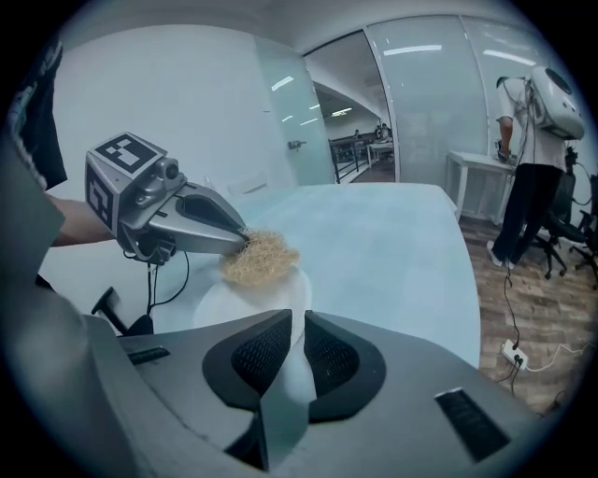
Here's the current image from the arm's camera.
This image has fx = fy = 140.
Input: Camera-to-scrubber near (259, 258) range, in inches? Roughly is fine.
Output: 5 inches.
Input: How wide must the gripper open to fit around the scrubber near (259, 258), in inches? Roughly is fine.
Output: 2 inches.
